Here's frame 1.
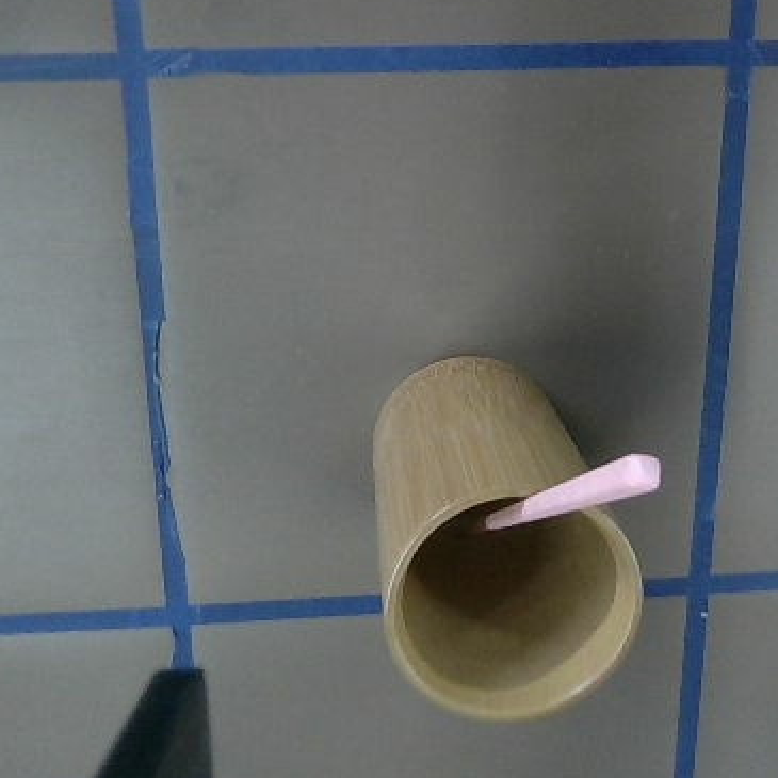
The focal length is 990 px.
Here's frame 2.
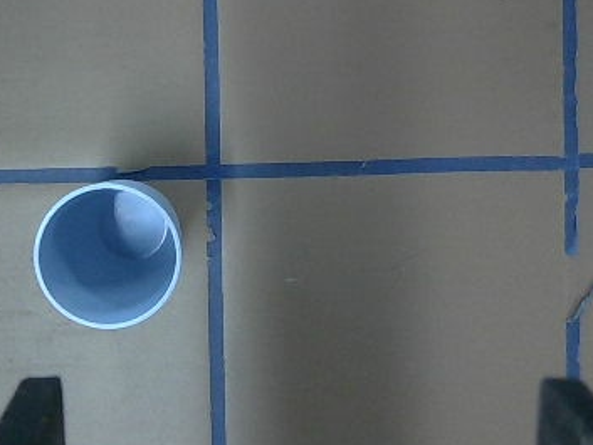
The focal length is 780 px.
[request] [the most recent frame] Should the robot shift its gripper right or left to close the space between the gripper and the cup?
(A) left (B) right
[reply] A
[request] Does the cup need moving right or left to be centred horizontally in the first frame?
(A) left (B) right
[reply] A
